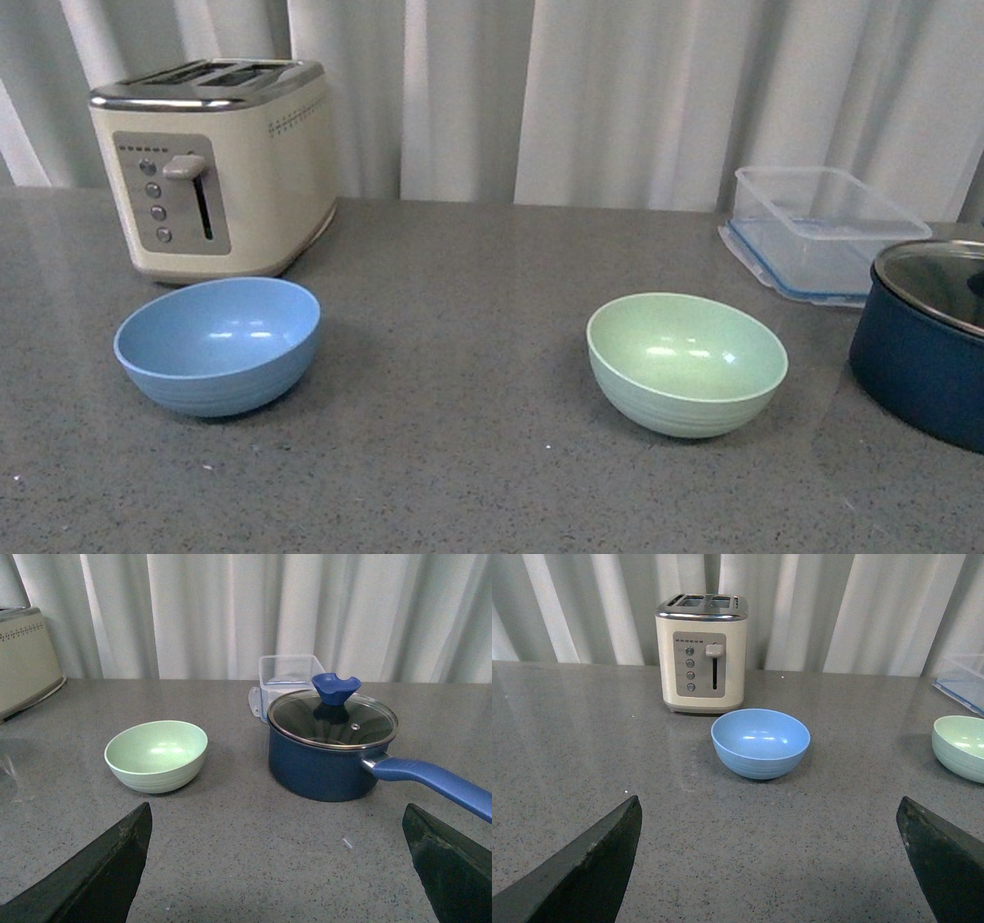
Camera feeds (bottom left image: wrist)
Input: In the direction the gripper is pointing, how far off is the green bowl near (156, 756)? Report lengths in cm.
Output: 31.3 cm.
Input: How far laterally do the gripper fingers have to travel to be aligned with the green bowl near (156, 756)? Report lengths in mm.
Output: 145 mm to the left.
